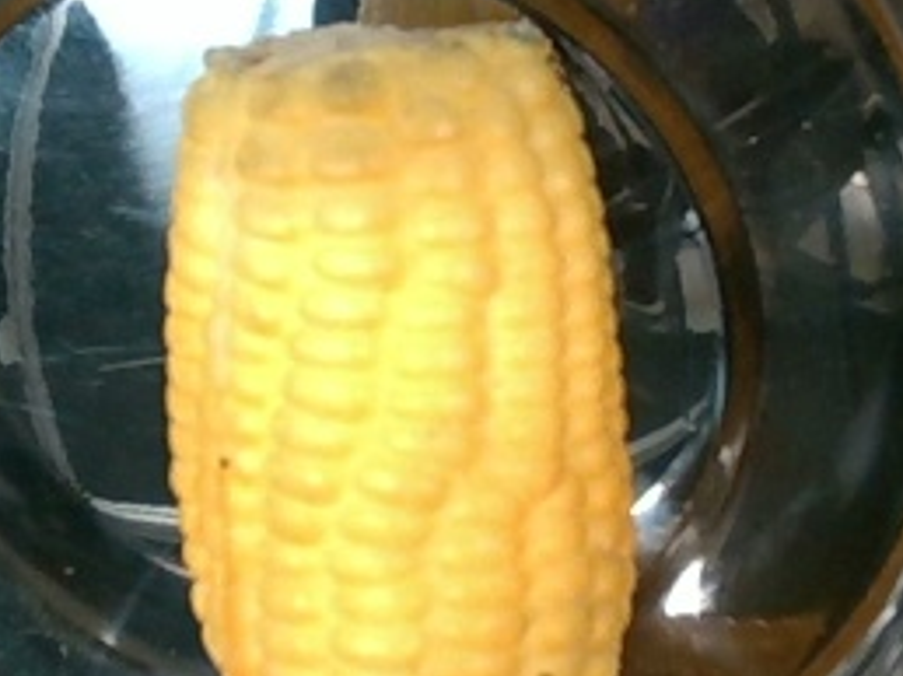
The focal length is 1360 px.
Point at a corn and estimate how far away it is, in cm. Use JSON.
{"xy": [397, 390], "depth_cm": 11.7}
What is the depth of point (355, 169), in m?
0.114
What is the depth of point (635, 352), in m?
0.192
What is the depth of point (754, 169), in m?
0.185
